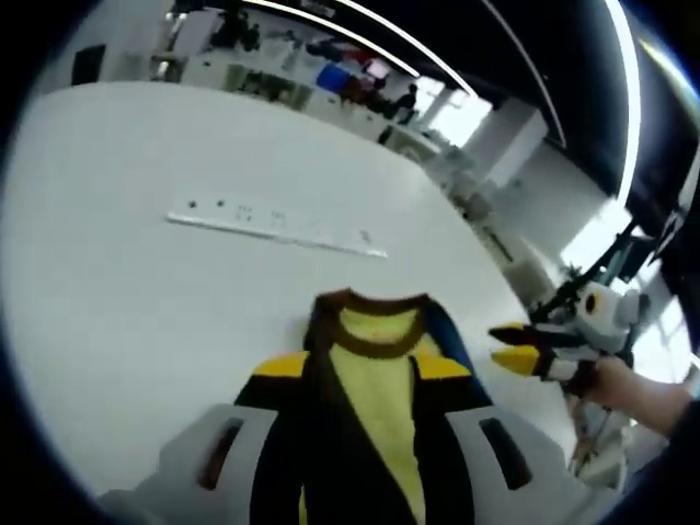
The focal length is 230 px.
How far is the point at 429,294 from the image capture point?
12.56 inches

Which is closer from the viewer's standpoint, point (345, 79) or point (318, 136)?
point (318, 136)

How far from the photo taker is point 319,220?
30.3 cm

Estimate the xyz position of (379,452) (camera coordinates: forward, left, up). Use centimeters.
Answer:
(13.5, -2.1, -14.7)

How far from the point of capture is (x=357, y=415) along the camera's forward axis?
0.152m

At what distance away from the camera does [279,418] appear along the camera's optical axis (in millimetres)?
62

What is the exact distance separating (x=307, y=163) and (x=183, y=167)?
0.229 meters

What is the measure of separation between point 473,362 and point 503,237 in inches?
184.65

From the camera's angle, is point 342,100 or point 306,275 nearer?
point 306,275

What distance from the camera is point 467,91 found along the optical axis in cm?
416.3

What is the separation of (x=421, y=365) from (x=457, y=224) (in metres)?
0.629

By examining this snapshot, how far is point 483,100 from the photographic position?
12.812 feet

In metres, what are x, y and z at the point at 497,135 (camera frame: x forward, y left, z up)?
(2.944, -2.510, 2.171)

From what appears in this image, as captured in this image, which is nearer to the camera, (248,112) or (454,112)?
(248,112)

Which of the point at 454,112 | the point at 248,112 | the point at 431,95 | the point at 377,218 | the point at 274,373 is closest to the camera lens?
the point at 274,373

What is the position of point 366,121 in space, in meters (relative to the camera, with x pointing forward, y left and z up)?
(1.852, -0.139, 1.295)

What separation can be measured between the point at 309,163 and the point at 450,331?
0.368m

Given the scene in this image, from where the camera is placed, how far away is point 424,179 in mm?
800

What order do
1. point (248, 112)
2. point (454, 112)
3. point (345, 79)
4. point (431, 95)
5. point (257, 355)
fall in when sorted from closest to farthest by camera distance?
point (257, 355)
point (248, 112)
point (345, 79)
point (454, 112)
point (431, 95)

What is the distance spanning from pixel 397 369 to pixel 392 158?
0.754 m

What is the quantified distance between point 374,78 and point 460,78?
2259mm

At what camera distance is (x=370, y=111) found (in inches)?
70.87

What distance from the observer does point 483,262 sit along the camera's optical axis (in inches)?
21.27
